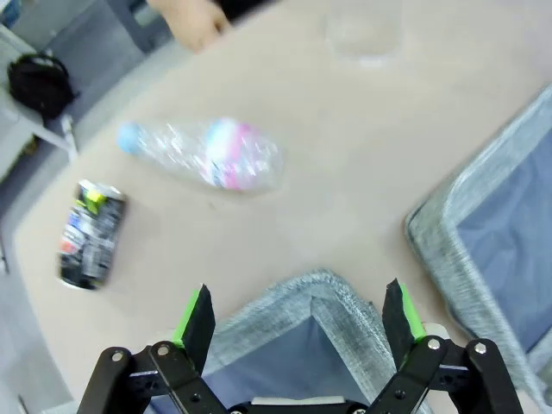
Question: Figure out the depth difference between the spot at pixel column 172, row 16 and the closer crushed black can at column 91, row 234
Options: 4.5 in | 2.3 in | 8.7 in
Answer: 4.5 in

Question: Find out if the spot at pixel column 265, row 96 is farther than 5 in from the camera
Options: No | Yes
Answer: Yes

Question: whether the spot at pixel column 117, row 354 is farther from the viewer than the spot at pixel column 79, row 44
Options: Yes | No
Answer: No

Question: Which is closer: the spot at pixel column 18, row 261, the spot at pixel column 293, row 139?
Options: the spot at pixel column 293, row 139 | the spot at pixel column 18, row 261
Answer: the spot at pixel column 293, row 139

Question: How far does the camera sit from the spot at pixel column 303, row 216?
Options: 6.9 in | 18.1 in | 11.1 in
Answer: 11.1 in

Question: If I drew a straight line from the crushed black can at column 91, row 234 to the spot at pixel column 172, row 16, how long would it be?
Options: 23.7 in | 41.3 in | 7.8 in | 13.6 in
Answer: 13.6 in

